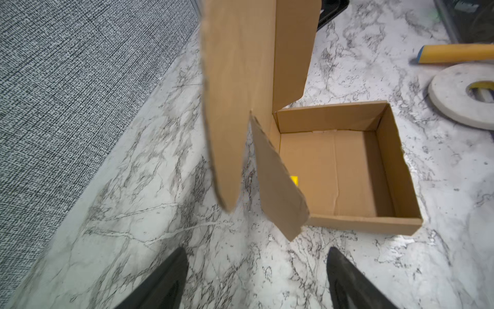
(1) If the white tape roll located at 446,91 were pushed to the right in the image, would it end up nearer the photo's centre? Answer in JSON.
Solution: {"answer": "no"}
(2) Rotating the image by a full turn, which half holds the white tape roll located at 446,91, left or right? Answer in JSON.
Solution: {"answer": "right"}
